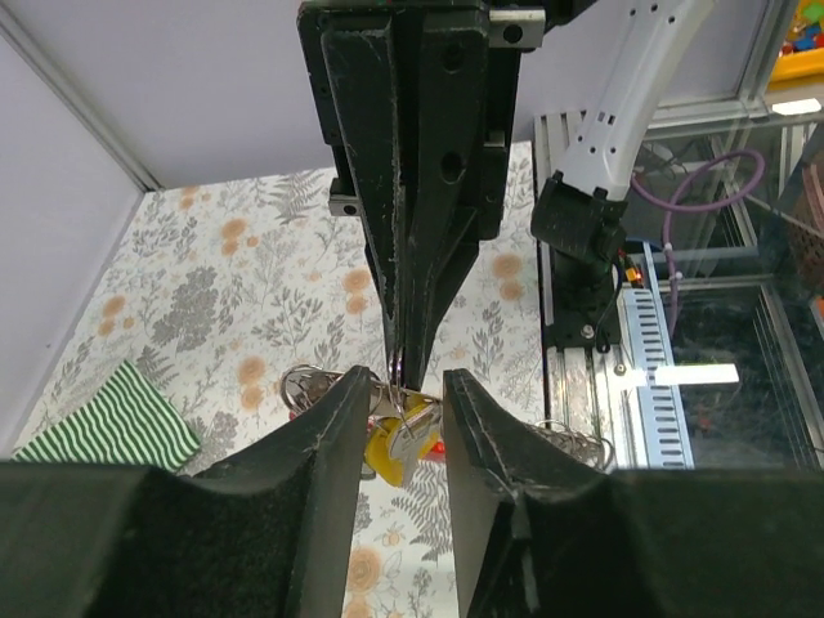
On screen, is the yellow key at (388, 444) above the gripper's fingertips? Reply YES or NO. NO
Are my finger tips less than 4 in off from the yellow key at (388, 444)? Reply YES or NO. YES
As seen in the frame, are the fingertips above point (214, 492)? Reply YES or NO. YES
